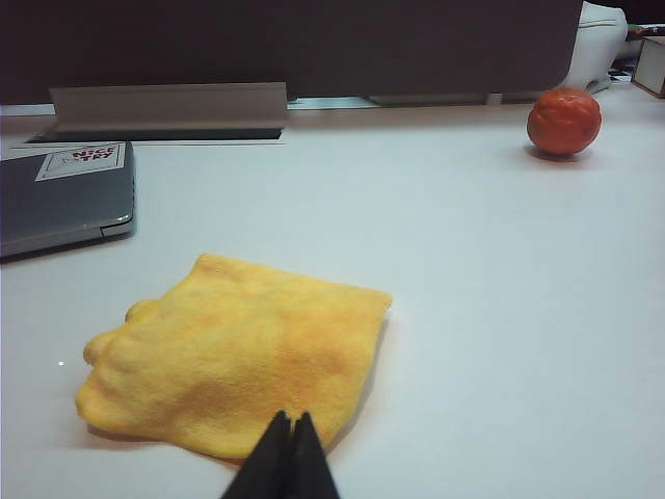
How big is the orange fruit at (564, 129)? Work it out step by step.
Actual size ≈ 7.3 cm
Edges: (564, 87), (564, 154)
Apparent size = 154 − 87 = 67 px
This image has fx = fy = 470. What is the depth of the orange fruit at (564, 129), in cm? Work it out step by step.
Distance = focal length × actual size ÷ apparent size = 470 × 7.3 ÷ 67 = 51.2 cm
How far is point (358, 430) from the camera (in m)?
0.256
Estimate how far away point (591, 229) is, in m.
0.420
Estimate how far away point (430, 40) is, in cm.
68.3
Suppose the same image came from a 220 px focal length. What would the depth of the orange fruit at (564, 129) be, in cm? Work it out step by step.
Distance = focal length × actual size ÷ apparent size = 220 × 7.3 ÷ 67 = 24.0 cm
